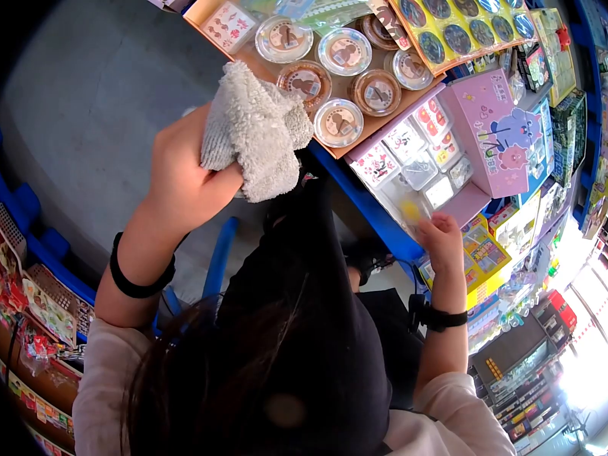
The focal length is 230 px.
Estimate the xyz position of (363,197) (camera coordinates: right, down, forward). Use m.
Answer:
(0.102, -0.053, 0.391)

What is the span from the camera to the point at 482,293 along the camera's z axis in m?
0.427

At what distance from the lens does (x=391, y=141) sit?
29.4cm

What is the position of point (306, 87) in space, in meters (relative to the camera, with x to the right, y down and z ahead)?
(0.000, -0.155, 0.225)

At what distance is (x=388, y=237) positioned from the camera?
0.457 metres

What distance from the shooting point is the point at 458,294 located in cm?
30.4

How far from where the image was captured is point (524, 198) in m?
0.389

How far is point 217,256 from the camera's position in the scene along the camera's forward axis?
478 millimetres

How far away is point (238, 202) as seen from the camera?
53.0cm

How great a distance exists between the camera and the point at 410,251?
50.0 centimetres

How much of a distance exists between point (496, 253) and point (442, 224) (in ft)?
0.659

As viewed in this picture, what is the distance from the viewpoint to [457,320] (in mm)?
298

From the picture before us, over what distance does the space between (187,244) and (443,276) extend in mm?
591

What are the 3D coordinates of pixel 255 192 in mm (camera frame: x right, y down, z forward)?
(-40, -28, 185)
